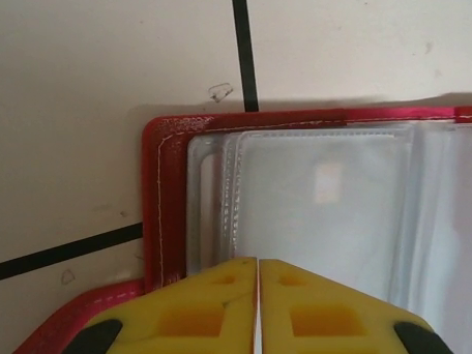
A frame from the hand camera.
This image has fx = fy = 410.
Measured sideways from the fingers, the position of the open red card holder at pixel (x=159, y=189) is 1 in left.
